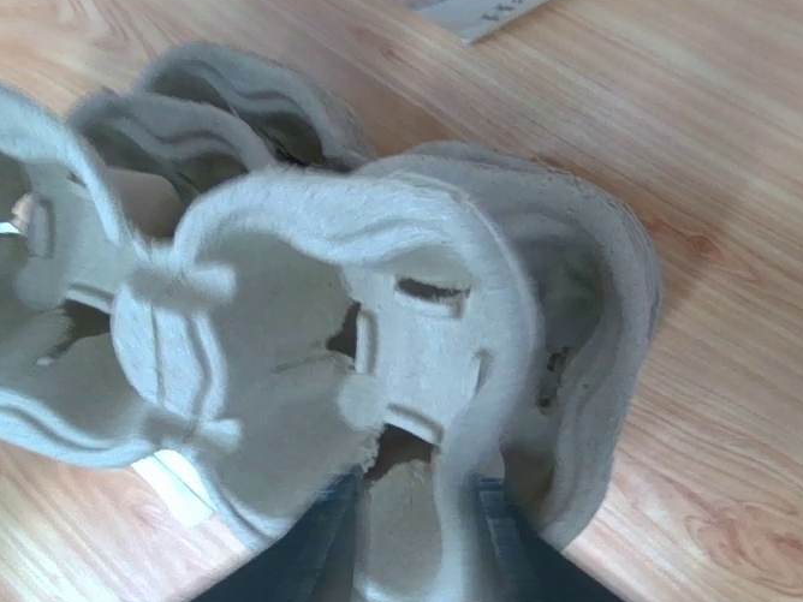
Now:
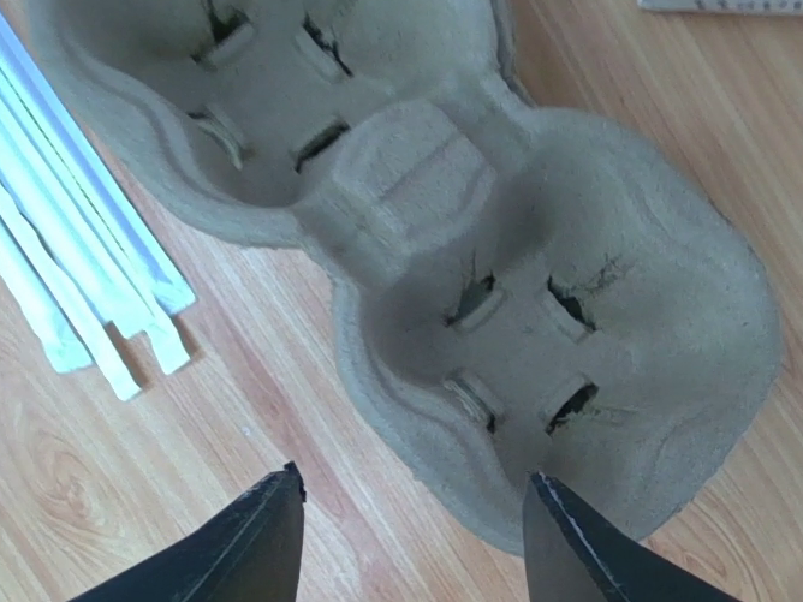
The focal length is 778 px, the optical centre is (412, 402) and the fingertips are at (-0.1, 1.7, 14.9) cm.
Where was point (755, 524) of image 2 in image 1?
[800, 448]
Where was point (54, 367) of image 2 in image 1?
[189, 523]
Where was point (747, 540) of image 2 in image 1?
[800, 468]
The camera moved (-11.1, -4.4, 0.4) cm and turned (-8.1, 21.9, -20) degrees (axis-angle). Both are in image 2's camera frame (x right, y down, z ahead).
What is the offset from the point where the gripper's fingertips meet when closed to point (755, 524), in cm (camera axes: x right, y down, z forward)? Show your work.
Same point in image 1: (800, 448)
Lens distortion: small
Without the rotation = (800, 448) rotated by (8.1, -21.9, 20) degrees = (462, 408)
Parallax in x = 462 - 755 = -293 px
Pixels from centre = 462 - 412 = 50 px
Depth = (focal length * move right - pixels from centre * move ahead) / parallax = (778 * (-11.1) - 50 * 0.4) / (-293) = (-8635.8 - 20) / (-293) = -8655.8 / (-293) = 29.5 cm
Right of the camera ≈ 13.2 cm
Down from the camera ≈ 4.7 cm
Offset = (right, down, depth) - fingertips = (13.2, 4.7, 29.5) - (-0.1, 1.7, 14.9) = (13.3, 3.0, 14.6) cm
Between the fingers? no
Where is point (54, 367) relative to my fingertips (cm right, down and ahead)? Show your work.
Same point in image 1: (189, 523)
Lens distortion: small
Without the rotation = (189, 523) rotated by (8.1, -21.9, 20) degrees = (-201, 266)
Parallax in x = -201 - 54 = -255 px
Pixels from centre = -201 - 412 = -613 px
Depth = (focal length * move right - pixels from centre * move ahead) / parallax = (778 * (-11.1) - (-613) * 0.4) / (-255) = (-8635.8 - (-245.2)) / (-255) = -8390.6 / (-255) = 32.9 cm
Right of the camera = (x - centre x) * depth / focal length = (54 - 412) * 32.9 / 778 = -15.1 cm
Down from the camera = (y - centre y) * depth / focal length = (367 - 402) * 32.9 / 778 = -1.5 cm
Offset = (right, down, depth) - fingertips = (-15.1, -1.5, 32.9) - (-0.1, 1.7, 14.9) = (-15.0, -3.2, 18.0) cm
Between the fingers? no
